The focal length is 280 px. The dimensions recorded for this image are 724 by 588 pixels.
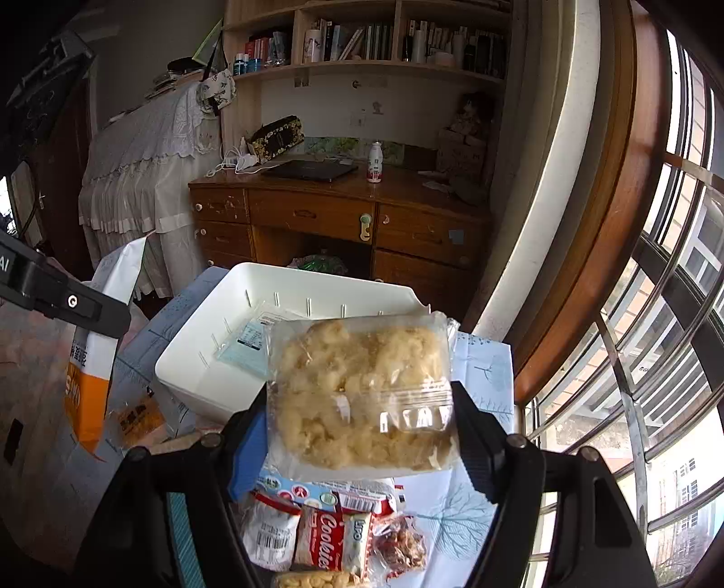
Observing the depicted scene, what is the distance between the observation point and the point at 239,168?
99.5 cm

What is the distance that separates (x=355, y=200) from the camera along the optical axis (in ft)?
2.615

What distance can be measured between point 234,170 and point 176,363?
1041 millimetres

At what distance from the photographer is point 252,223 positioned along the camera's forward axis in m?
0.975

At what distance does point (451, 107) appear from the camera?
0.911m

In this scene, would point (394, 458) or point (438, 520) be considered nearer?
point (394, 458)

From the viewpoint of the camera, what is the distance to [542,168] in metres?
0.369

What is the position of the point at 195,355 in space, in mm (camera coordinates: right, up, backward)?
(-239, -62, -341)

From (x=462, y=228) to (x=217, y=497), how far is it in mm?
825

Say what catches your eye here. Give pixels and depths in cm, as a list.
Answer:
- white bin [190, 367]: 32.9 cm
- nut bag [403, 543]: 19.5 cm
- wooden desk [340, 213]: 84.3 cm
- white pack [267, 538]: 16.9 cm

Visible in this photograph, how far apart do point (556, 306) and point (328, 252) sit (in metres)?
1.118

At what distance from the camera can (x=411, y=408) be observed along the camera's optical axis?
94 mm

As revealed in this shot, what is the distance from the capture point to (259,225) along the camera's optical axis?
0.974m

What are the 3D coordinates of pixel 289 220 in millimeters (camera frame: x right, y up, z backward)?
(-258, 322, -917)

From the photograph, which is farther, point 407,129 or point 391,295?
point 407,129

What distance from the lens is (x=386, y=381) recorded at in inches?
3.82

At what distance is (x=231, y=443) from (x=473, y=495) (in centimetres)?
31.4

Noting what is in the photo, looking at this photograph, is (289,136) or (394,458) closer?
(394,458)
